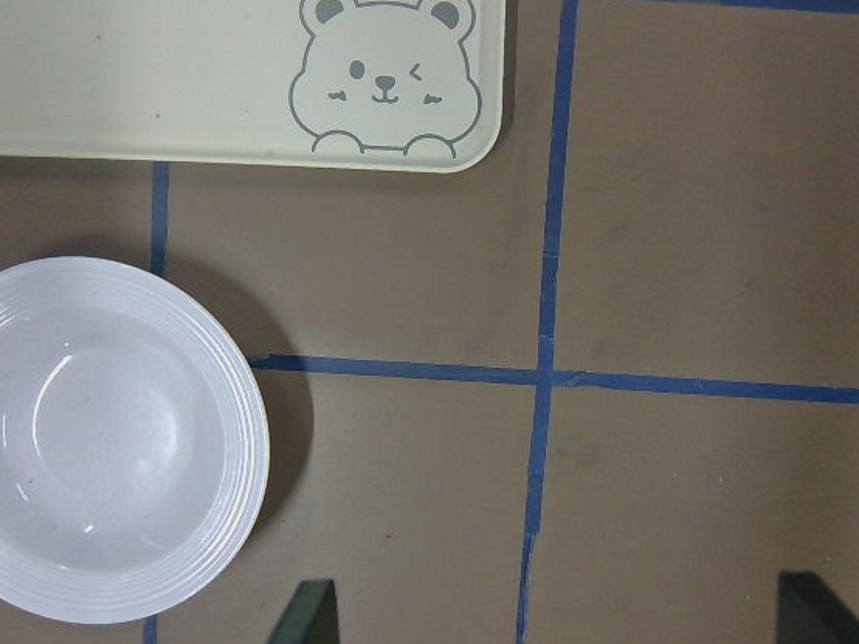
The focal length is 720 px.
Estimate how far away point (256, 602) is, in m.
0.47
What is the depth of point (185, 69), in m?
0.43
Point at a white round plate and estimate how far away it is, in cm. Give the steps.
Location: (135, 432)
Endpoints: (134, 269), (134, 618)
Size in pixels = 618 - 269 = 349 px
Actual size ≈ 21.6 cm
Depth = focal length × actual size / size in pixels = 720 × 21.6 / 349 = 44.6 cm
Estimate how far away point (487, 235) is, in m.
0.45
